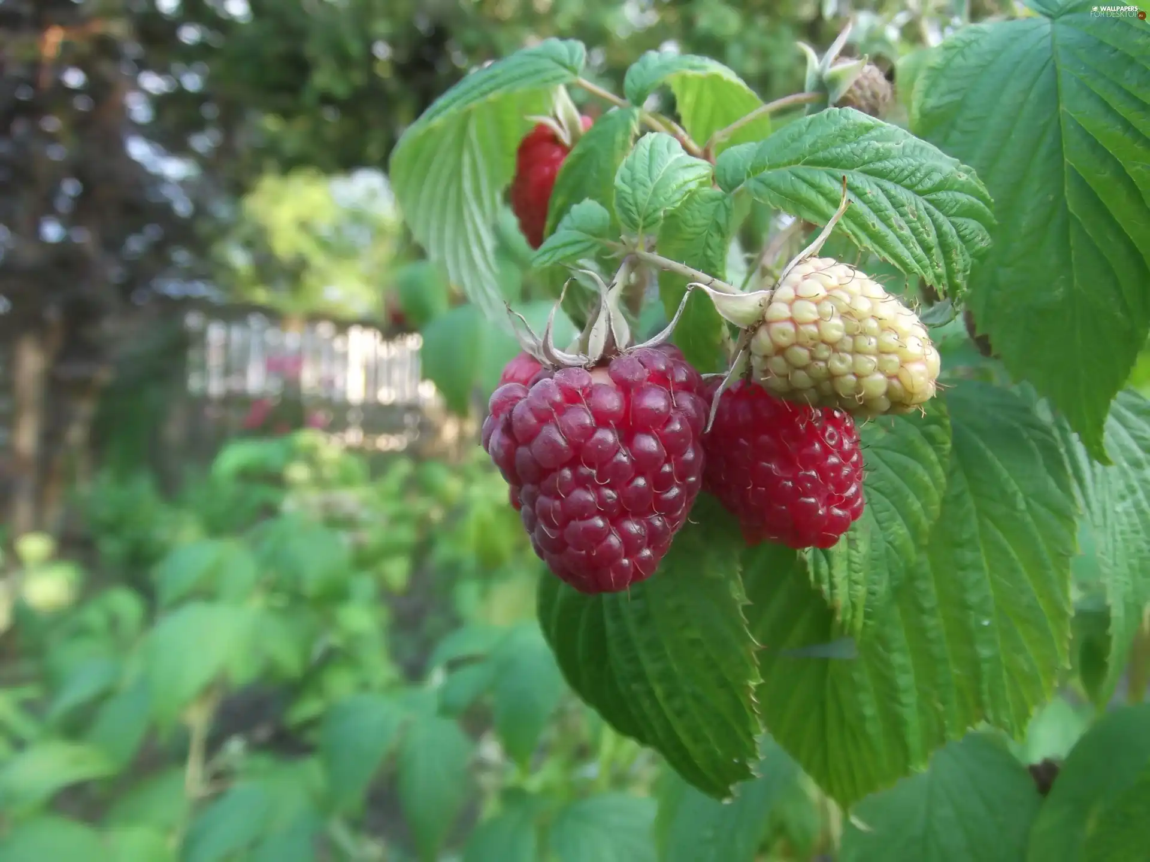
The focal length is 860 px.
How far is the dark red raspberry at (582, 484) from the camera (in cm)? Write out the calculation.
Opposite edges: (615, 356), (613, 592)
Real size ≈ 2.4 cm
Size in pixels = √((615 − 613)² + (592 − 356)²) = 236 px
Distance from the camera = focal length × real size / size in pixels = 860 × 2.4 / 236 = 8.7 cm
